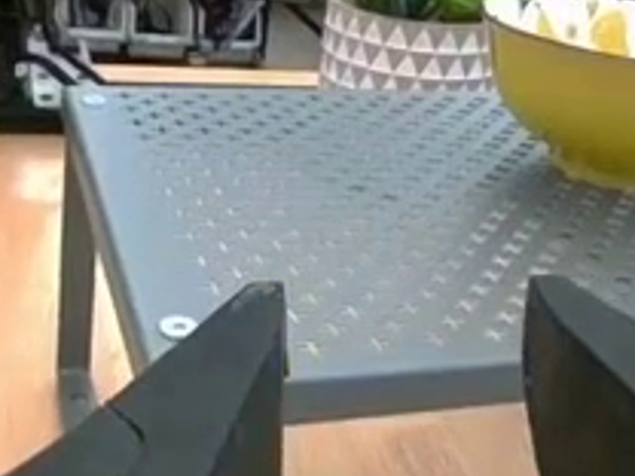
Q: How far is the point at 120,10 from the point at 551,71, in inches? Roughly is fine. Tell me briefly.
A: Close to 87 inches.
Q: What is the depth value of the point at 477,358, in inches? Roughly is fine. Tell me briefly.
A: Maybe 9 inches.
Q: What's the range from the camera to the point at 569,315, in inches? Roughly is fine. Tell me briefly.
A: Maybe 4 inches.
Q: Say which is more distant from the camera: the point at 215,328 or the point at 551,71. Answer in a sentence.
A: That's the point at 551,71.
Q: Compare the point at 120,10 with the point at 456,144: which one is closer to the camera? Answer in a sentence.
A: The nearer one is the point at 456,144.
